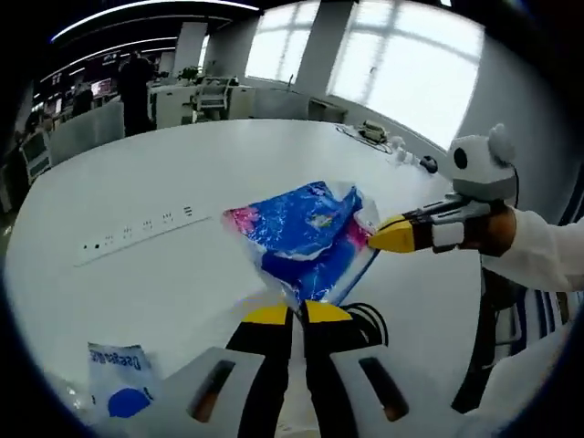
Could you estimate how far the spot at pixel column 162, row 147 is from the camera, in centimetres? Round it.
Approx. 47 centimetres
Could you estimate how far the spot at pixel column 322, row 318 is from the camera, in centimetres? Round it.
Approx. 9 centimetres
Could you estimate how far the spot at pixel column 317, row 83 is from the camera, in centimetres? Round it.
Approx. 226 centimetres
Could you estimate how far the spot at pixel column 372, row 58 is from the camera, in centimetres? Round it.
Approx. 162 centimetres
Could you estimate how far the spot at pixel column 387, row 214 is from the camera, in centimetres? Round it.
Approx. 47 centimetres
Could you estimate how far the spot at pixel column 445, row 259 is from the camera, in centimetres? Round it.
Approx. 39 centimetres
